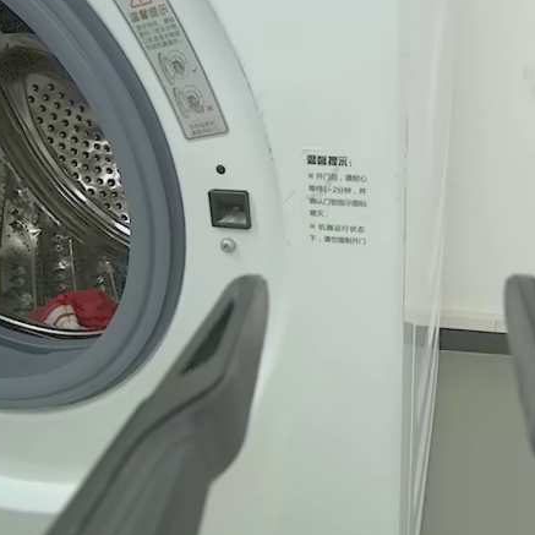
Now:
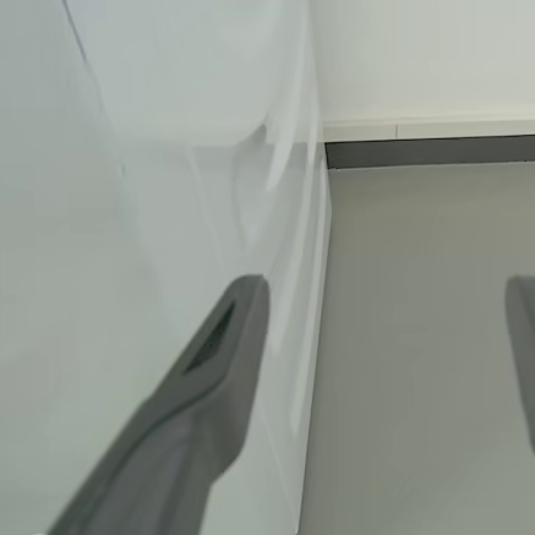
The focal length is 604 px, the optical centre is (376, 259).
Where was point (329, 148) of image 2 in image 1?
[442, 333]
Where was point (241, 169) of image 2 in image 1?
[419, 365]
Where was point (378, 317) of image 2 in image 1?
[474, 486]
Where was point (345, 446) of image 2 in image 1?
out of view
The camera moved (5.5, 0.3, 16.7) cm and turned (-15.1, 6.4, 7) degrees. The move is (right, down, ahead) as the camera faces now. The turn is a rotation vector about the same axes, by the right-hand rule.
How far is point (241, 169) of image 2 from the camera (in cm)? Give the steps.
In image 1: (419, 365)
Lens distortion: small
With the camera's turn undone = (419, 365) rotated by (15.1, -6.4, -7) degrees = (354, 203)
Disparity in x = 354 - 241 = 113 px
Pixels from centre = 354 - 376 = -22 px
Depth = (focal length · move right - pixels from centre · move ahead) / disparity = (604 · 5.5 - (-22) · 16.7) / 113 = (3322 - (-367.4)) / 113 = 3689.4 / 113 = 32.6 cm
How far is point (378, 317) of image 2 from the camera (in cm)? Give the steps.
In image 1: (474, 486)
Lens distortion: small
With the camera's turn undone = (474, 486) rotated by (15.1, -6.4, -7) degrees = (418, 307)
Disparity in x = 418 - 378 = 40 px
Pixels from centre = 418 - 376 = 42 px
Depth = (focal length · move right - pixels from centre · move ahead) / disparity = (604 · 5.5 - 42 · 16.7) / 40 = (3322 - 701.4) / 40 = 2620.6 / 40 = 65.5 cm
